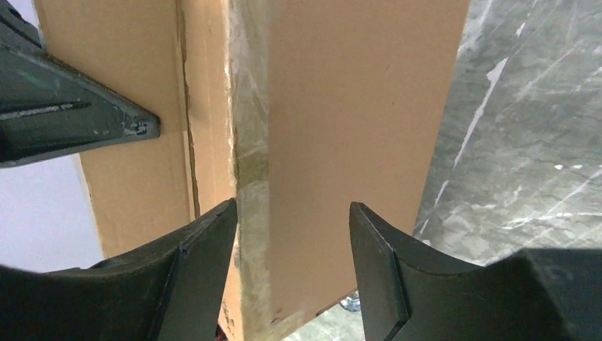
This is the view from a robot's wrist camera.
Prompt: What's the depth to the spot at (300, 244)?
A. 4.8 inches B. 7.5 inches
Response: B. 7.5 inches

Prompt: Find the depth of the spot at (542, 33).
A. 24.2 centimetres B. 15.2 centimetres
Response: A. 24.2 centimetres

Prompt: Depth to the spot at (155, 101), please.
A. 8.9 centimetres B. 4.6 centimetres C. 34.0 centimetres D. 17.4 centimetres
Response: D. 17.4 centimetres

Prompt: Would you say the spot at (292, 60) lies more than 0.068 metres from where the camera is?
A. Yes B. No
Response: A. Yes

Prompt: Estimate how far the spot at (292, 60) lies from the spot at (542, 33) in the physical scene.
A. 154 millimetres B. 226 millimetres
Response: B. 226 millimetres

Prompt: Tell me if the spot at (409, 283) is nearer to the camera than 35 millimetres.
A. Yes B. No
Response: B. No

